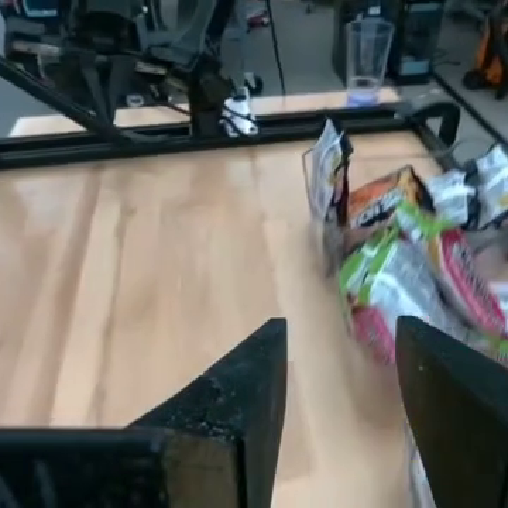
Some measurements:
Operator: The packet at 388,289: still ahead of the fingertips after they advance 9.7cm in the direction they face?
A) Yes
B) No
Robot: A)
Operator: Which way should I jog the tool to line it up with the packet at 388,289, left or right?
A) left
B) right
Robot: B)
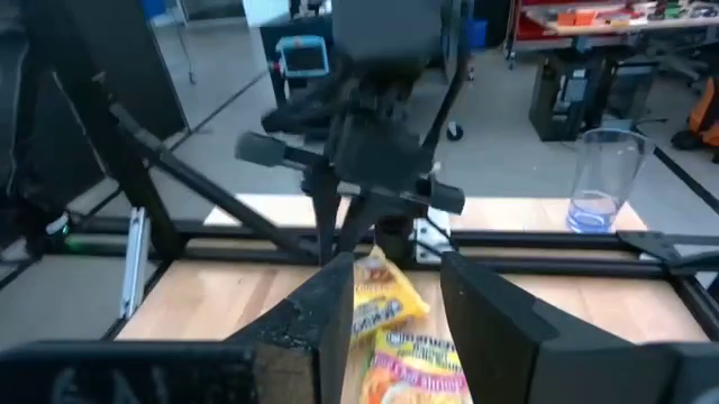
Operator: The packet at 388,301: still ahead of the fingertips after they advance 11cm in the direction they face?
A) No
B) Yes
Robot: B)
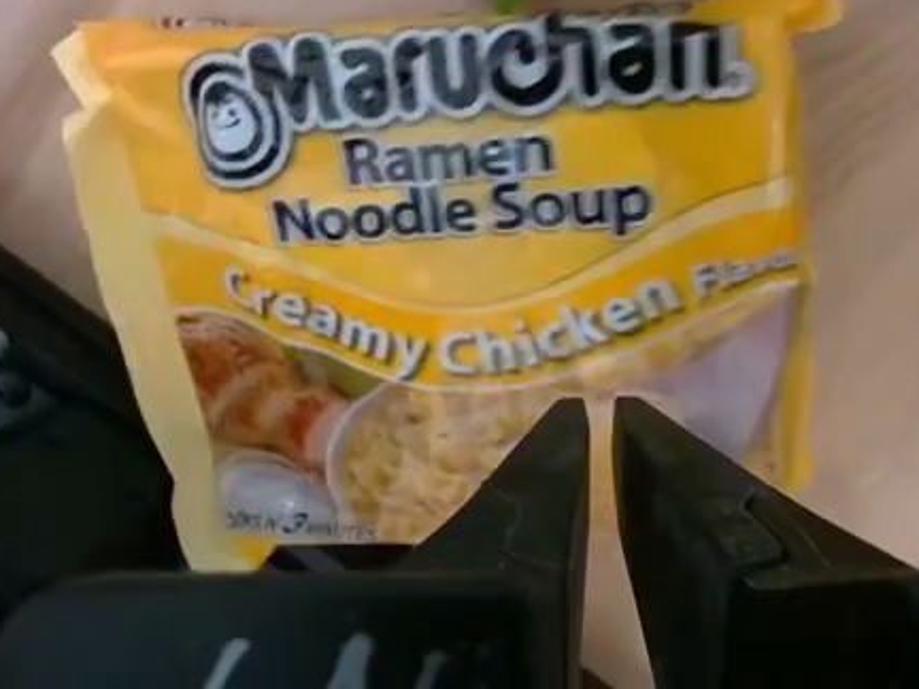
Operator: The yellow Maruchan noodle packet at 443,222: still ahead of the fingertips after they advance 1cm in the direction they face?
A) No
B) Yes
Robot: B)
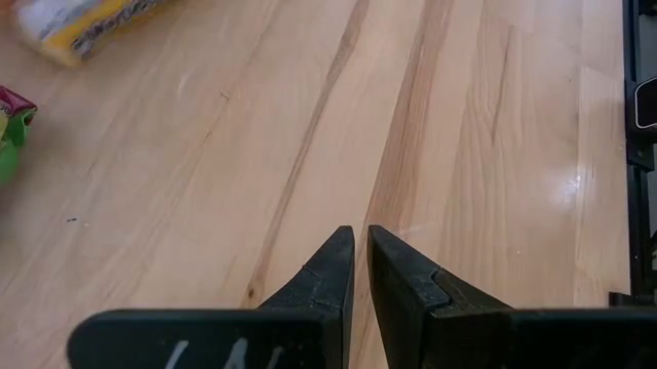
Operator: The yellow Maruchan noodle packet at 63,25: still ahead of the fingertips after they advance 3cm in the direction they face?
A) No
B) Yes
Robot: B)
